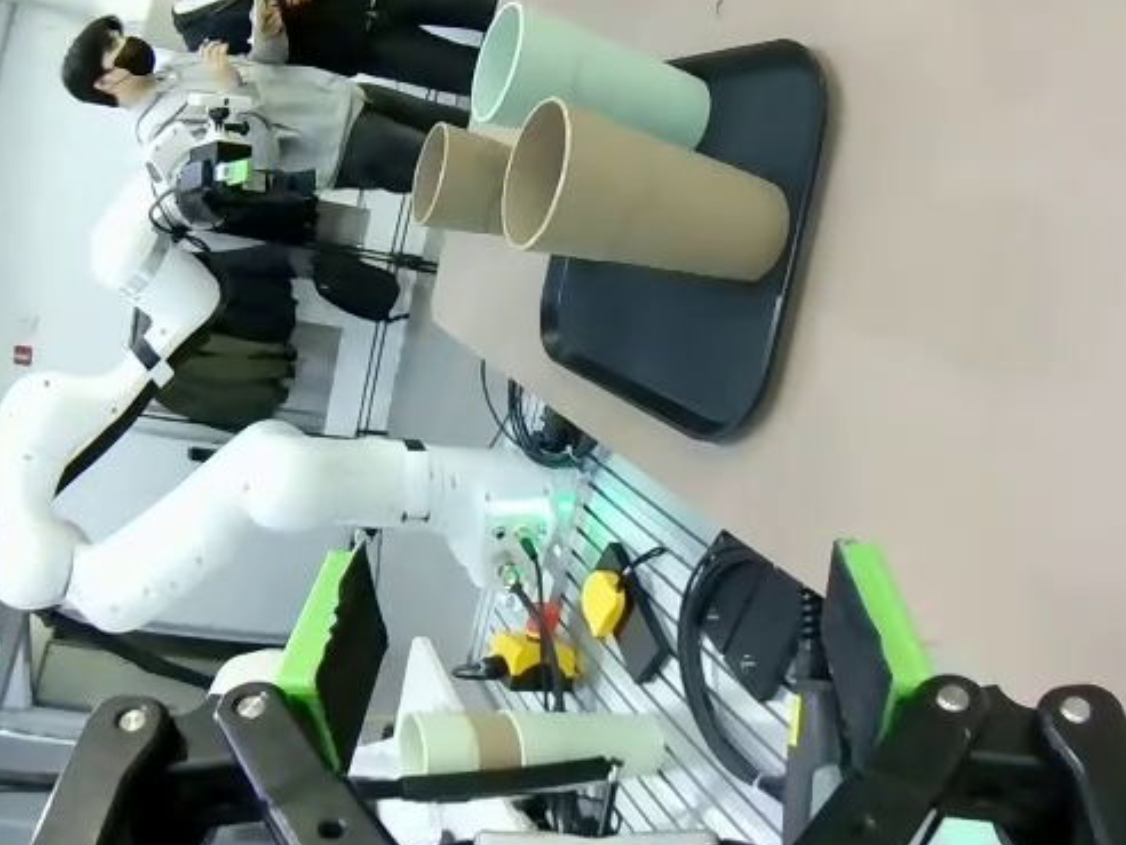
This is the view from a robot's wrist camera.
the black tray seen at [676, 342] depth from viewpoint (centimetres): 59
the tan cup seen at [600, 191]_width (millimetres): 71
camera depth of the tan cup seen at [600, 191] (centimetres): 43
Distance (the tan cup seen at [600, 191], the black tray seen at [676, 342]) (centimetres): 19
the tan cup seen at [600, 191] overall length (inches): 7
